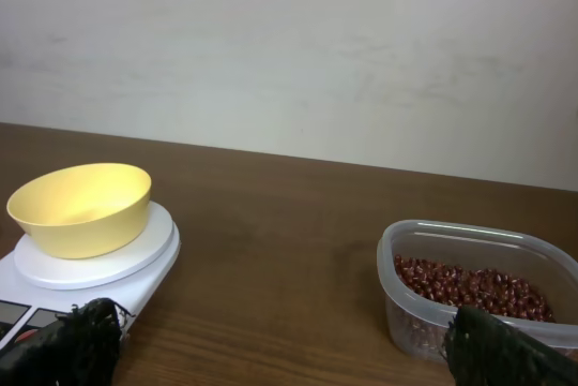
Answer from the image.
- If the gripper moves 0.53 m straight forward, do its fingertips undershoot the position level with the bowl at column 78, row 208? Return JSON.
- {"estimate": false}
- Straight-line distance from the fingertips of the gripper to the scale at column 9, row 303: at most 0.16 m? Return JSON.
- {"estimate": false}
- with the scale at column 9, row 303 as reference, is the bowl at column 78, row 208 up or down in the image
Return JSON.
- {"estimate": "up"}
